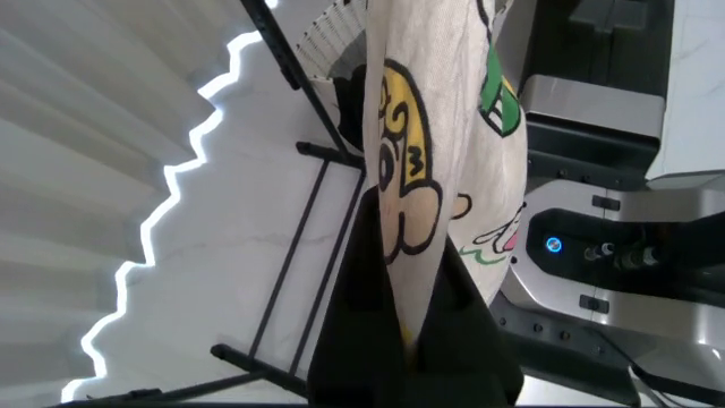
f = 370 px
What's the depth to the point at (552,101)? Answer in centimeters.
It's roughly 40.5 centimeters from the lens.

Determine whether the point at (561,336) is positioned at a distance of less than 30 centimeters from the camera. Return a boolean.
false

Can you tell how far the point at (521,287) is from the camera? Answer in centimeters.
Maybe 36.9 centimeters.

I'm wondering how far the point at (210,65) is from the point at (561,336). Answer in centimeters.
Looks like 129.5 centimeters.

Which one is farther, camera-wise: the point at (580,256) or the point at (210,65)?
The point at (210,65) is deeper.

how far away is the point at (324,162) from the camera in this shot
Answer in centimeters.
Looks like 130.3 centimeters.

